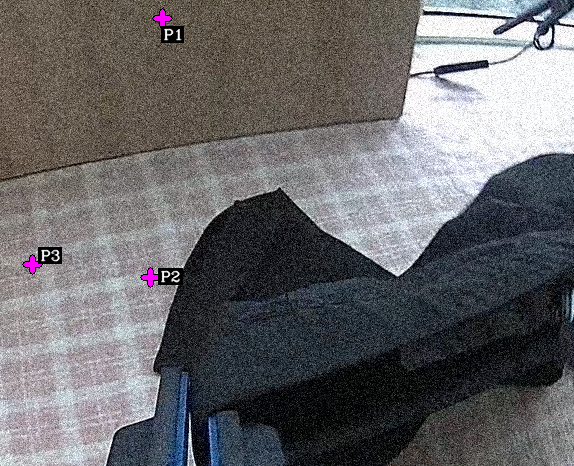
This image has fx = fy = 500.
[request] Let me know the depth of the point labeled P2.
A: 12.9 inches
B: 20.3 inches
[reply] A
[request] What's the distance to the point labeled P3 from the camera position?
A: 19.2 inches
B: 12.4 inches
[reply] B
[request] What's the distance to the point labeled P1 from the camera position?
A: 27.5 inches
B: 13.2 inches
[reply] B
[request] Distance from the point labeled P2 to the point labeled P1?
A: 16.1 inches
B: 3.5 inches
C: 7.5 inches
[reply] C
